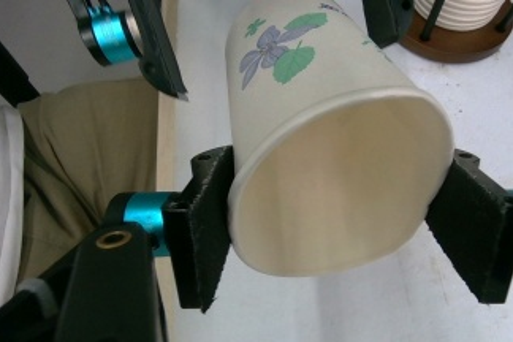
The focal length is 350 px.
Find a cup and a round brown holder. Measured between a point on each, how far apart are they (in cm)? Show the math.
Cup: pixel (349, 205), depth: about 11.8 cm
Round brown holder: pixel (452, 46), depth: about 26.9 cm
Offset in the image plane: about 15.5 cm
Depth offset = 26.9 - 11.8 = 15.1 cm
Total distance = sqrt(offset in the image plane^2 + depth offset^2) = sqrt(15.5^2 + 15.1^2) = 21.6 cm
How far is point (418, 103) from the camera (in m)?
0.078
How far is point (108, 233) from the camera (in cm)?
6.9
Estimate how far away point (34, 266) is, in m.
0.287
